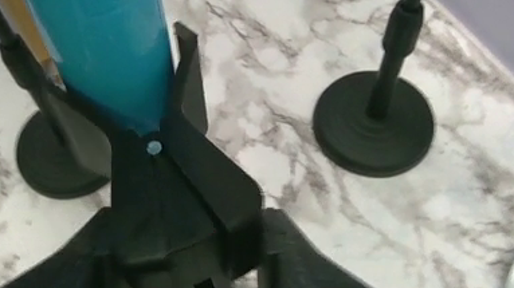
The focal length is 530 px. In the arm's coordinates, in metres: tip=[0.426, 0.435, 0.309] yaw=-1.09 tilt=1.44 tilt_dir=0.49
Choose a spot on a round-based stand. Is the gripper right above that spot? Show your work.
Round-based stand: at (367, 146)
Where the gripper would land: (195, 219)
Offset right in the image ≈ 0.120 m
Offset up in the image ≈ 0.188 m
Image right, in the arm's axes = (cos(yaw), sin(yaw)) = (cos(-1.09), sin(-1.09)) = (0.462, -0.887)
Image up, in the arm's axes = (-sin(yaw), cos(yaw)) = (0.887, 0.462)
Move = offset right × image right + offset up × image up = 0.120 × (0.462, -0.887) + 0.188 × (0.887, 0.462) = (0.222, -0.020) m
New position = tip + move = (0.426, 0.435) + (0.222, -0.020) = (0.648, 0.415) m
Length of the move = √(0.222² + (-0.020)²) = 0.223 m
Lined up (within 0.02 m)? 0.223 ≥ 0.02, so no
